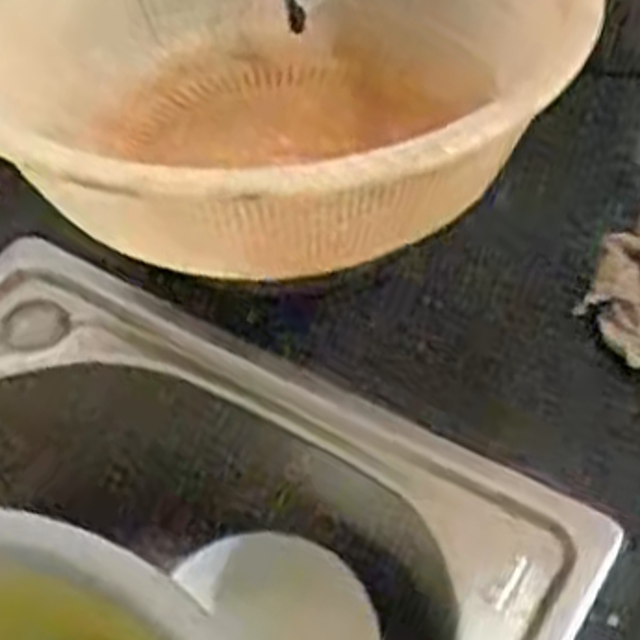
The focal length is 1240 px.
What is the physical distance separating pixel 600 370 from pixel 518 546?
116 mm

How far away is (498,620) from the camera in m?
0.552

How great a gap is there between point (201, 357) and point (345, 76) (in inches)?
6.75

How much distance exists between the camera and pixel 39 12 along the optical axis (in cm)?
63.3

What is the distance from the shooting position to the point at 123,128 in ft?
2.121

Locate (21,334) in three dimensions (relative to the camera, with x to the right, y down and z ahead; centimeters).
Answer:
(-15.1, 0.7, 64.9)

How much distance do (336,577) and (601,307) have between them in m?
0.190

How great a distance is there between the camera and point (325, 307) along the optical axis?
2.156 ft

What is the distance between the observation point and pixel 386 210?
19.65 inches

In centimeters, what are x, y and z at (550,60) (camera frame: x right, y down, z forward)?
(10.6, -12.0, 55.9)

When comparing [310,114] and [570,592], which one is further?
[310,114]

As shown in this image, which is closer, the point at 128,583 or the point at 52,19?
the point at 128,583

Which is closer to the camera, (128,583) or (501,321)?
(128,583)

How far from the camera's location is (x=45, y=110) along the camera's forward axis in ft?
2.062

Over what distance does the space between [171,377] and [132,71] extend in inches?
6.55

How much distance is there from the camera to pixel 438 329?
25.61 inches

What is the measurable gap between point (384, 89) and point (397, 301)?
0.383 feet

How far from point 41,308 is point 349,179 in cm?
25.0

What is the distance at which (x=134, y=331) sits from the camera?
642 mm

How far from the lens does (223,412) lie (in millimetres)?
636

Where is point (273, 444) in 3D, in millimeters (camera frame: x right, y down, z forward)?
(-23, 61, 627)
